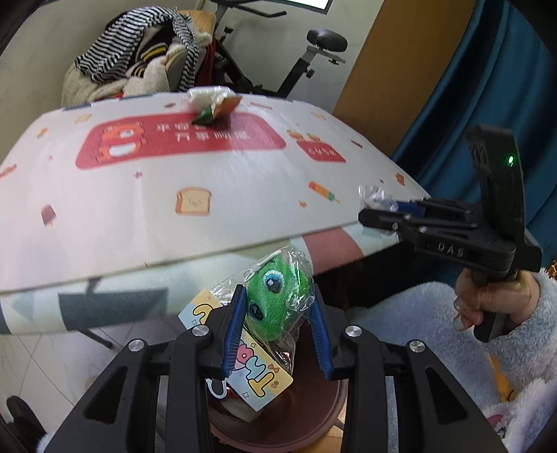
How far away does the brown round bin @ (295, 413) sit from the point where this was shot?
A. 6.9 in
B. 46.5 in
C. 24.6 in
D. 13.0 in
D
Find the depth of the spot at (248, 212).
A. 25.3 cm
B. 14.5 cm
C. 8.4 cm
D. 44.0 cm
A
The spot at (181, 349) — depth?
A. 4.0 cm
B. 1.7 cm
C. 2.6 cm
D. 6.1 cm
D
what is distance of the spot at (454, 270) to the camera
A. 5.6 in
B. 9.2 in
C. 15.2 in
C
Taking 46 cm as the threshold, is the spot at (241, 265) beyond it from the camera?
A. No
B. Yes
A
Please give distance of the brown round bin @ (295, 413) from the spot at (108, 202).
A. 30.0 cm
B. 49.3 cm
B
